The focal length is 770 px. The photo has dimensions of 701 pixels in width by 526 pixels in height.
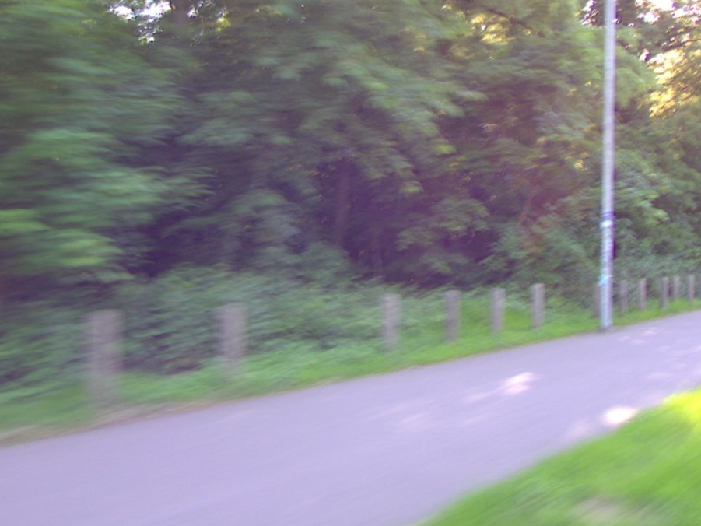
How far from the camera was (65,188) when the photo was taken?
775 cm

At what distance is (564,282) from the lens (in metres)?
20.1

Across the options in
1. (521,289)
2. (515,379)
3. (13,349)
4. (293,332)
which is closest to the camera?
(13,349)

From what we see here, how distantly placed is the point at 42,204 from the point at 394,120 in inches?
223

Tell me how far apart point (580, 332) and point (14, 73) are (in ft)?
37.1

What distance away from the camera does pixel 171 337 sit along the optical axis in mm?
8608

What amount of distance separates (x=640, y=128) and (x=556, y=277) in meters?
9.81

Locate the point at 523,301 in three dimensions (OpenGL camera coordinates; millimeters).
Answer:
(3603, -793, -17268)

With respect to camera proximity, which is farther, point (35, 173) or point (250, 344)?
point (250, 344)

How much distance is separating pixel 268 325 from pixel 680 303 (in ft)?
52.2

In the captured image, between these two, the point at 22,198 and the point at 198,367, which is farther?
the point at 198,367

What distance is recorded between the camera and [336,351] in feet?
33.2

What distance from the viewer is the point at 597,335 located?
1481 cm

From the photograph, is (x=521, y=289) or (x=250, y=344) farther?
(x=521, y=289)

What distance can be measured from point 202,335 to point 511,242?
11.5 m

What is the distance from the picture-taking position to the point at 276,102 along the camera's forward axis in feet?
38.0

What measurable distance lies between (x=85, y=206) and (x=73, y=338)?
129cm

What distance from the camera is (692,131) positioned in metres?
29.3

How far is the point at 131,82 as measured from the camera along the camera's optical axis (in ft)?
33.1

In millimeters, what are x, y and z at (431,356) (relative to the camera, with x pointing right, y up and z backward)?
(1068, -1234, -10952)

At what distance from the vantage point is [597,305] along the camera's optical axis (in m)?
17.7

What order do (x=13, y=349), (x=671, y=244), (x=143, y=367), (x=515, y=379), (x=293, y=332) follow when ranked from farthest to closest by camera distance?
(x=671, y=244) > (x=293, y=332) > (x=515, y=379) > (x=143, y=367) > (x=13, y=349)

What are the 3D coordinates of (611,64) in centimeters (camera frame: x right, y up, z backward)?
(599, 448, -1931)
